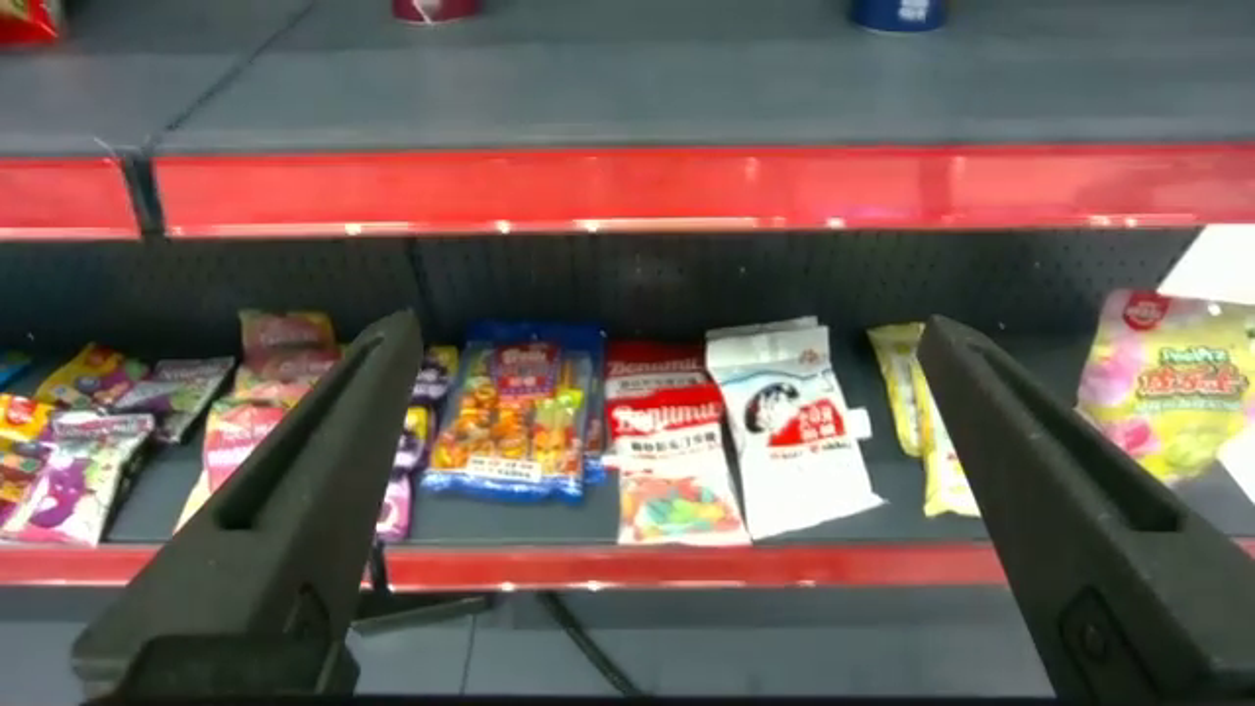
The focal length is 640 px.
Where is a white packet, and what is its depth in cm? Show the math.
Location: (791, 420)
Endpoints: (768, 333), (817, 523)
Span in the image = sqrt((817 - 768)^2 + (523 - 333)^2) = 196 px
Physical span: about 21.4 cm
Depth = focal length * physical span / span in the image = 640 * 21.4 / 196 = 69.9 cm
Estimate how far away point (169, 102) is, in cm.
37.1
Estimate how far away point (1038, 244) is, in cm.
72.4
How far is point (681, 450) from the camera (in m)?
0.65
